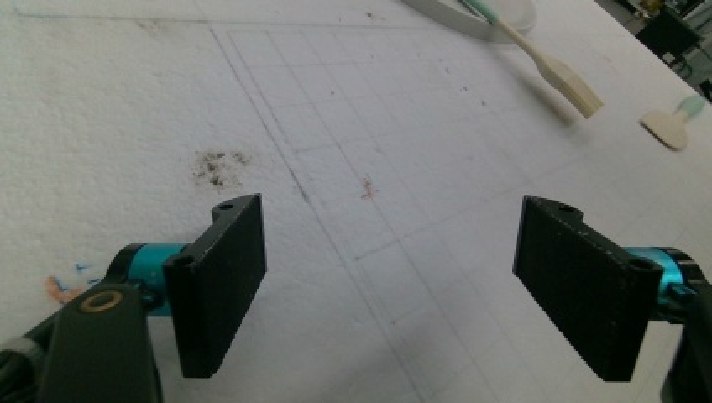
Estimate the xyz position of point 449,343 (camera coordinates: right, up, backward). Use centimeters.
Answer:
(3.2, -4.8, -12.4)

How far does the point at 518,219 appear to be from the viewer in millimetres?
177

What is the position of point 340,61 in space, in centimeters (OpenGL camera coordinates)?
(-0.8, 7.3, -18.9)

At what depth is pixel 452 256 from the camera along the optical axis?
14.7 cm

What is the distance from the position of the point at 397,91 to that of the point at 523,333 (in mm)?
130

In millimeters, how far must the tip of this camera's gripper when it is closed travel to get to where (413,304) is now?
33

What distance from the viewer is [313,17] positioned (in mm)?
202

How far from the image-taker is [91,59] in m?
0.128

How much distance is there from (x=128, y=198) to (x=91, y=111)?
35 millimetres

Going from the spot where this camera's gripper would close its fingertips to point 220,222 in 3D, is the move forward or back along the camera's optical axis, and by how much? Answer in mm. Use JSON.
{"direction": "back", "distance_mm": 42}

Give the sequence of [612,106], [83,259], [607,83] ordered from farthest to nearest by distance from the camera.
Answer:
[607,83]
[612,106]
[83,259]

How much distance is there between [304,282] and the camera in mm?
115

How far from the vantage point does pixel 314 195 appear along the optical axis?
135 mm

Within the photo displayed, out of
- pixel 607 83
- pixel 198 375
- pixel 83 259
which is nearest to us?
pixel 198 375

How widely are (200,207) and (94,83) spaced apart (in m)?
0.059

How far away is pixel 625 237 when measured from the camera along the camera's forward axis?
0.682 ft

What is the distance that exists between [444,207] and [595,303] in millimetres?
92

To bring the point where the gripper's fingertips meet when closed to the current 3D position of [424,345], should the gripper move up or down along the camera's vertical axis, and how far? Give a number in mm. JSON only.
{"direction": "down", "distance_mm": 40}

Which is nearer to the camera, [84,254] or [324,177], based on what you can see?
[84,254]

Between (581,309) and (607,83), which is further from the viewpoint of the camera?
(607,83)

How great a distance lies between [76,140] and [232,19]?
9.6 cm

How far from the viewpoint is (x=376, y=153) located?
0.531ft

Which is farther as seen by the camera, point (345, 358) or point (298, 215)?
point (298, 215)

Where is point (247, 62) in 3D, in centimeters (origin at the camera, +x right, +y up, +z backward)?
(-4.8, 6.1, -16.0)

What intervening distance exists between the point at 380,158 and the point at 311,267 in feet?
0.207

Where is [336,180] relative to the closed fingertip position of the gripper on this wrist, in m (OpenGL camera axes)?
(-0.017, 0.016, -0.030)

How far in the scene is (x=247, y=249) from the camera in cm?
7.8
